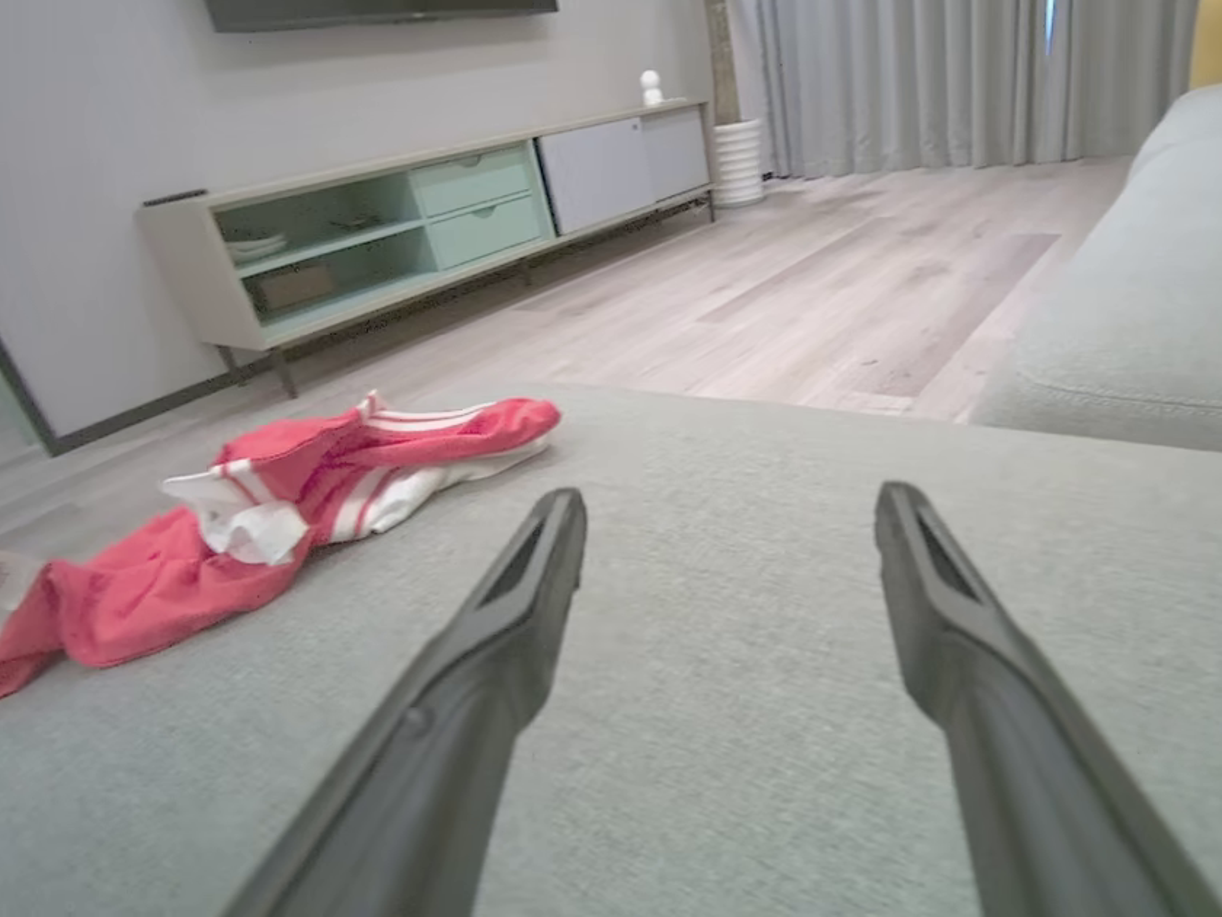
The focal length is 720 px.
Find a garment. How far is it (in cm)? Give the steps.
Pixel: (314, 482)
Edges: (216, 460), (287, 587)
Apparent span = √((287 - 216)² + (587 - 460)²) = 145 px
Physical span ≈ 7.0 cm
Distance = focal length × physical span / apparent span = 720 × 7.0 / 145 = 34.8 cm
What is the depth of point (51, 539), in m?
1.337
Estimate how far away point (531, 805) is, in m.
0.224
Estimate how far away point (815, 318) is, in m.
1.763
